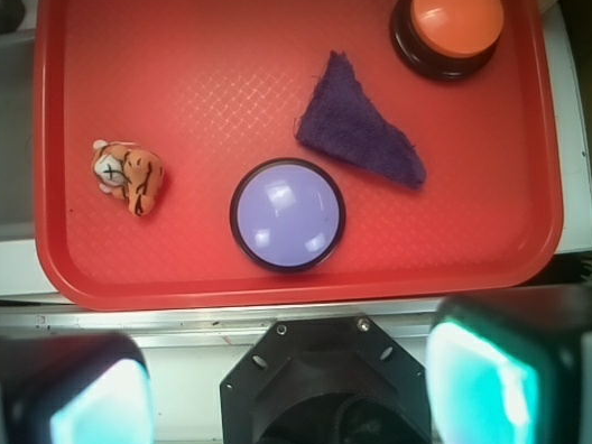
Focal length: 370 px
The point at column 105, row 139 has a depth from the camera of 11.3 in.
The distance between the lens and the point at column 200, row 351 is 11.1 in.
Seen from the camera, the point at column 529, row 258 lies at a depth of 11.1 in.
From the lens, the point at column 516, row 170 is about 11.5 in away.
Seen from the camera, the point at column 323, row 210 lies at a depth of 10.1 in.
The point at column 378, row 331 has a depth from the camera of 10.3 in.
